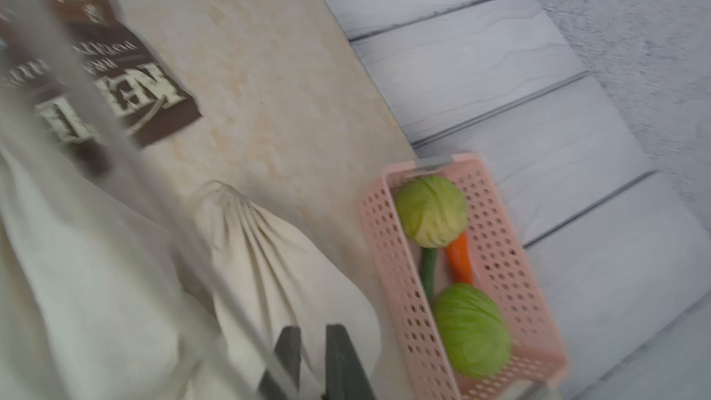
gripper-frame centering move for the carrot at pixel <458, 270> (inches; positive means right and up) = 8.3, -9.6
